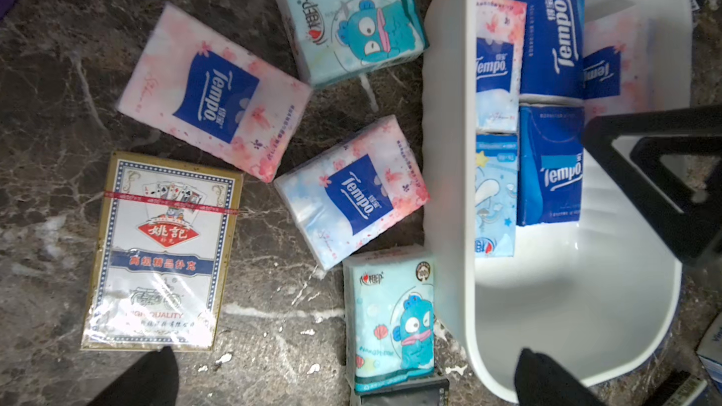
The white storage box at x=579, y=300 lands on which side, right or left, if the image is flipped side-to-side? left
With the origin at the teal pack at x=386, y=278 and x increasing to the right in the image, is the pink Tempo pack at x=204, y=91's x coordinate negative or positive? negative
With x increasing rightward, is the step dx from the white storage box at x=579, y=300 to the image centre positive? no
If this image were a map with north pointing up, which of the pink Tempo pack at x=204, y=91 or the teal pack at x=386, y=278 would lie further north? the pink Tempo pack
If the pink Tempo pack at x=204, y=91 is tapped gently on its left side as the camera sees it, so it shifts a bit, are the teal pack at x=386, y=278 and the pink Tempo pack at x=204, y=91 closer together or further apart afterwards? closer together
